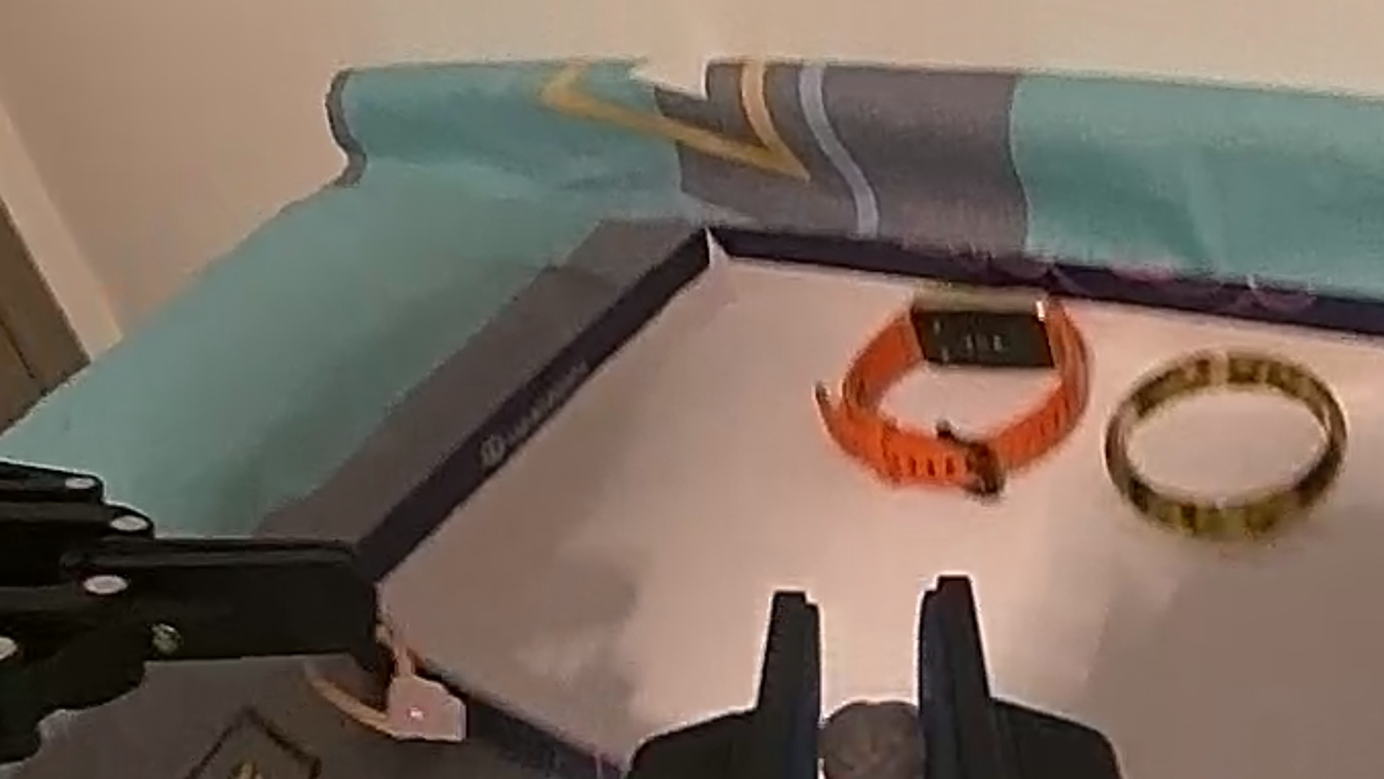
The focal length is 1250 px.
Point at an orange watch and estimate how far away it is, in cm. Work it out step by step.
Location: (957, 332)
Edges: (873, 471), (1062, 308)
Apparent size = sqrt((1062 - 873)^2 + (471 - 308)^2) = 250 px
True size: about 6.9 cm
Depth = focal length * true size / apparent size = 1250 * 6.9 / 250 = 34.5 cm
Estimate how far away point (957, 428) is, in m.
0.346
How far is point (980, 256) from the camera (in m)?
0.364
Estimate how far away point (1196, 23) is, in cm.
38.4
